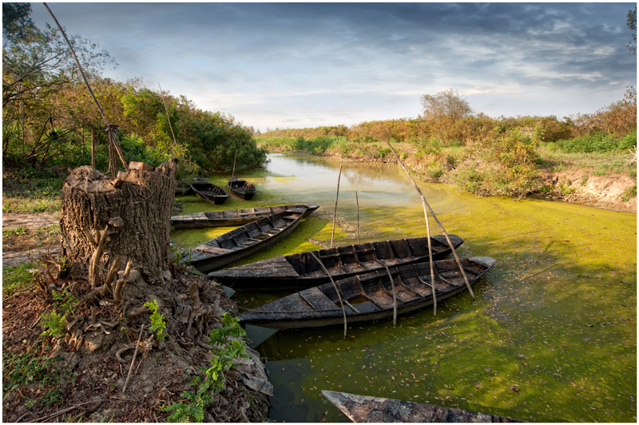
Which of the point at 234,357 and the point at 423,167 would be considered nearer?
the point at 234,357

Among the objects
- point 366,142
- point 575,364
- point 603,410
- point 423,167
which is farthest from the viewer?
point 366,142

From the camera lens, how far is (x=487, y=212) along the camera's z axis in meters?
12.0

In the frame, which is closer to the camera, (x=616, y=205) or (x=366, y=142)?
(x=616, y=205)

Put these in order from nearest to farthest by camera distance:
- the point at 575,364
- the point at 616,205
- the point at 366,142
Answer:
the point at 575,364, the point at 616,205, the point at 366,142

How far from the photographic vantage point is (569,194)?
13.8 meters

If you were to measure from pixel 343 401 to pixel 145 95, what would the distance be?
62.0ft

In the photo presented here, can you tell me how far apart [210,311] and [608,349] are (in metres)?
6.06

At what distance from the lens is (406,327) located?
5184mm

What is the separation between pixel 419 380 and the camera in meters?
3.99

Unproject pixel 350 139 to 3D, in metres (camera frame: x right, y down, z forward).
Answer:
(4.12, -9.79, 39.19)

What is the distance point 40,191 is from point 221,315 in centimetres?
940

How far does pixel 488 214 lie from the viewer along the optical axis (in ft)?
38.2

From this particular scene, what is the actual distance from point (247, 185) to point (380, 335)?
12.0 meters

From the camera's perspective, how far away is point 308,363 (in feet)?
14.1

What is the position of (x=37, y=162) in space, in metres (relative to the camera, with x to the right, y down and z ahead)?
(-10.42, -1.85, 10.83)

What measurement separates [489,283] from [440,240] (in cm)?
155

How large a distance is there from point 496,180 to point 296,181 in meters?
11.4

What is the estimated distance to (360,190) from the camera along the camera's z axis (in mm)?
17016

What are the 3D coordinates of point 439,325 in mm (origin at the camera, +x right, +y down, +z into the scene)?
(2168, 2038, 5277)

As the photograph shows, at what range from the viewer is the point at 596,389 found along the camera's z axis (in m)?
3.87

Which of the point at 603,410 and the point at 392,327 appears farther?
the point at 392,327

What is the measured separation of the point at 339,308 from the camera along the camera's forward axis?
16.4ft
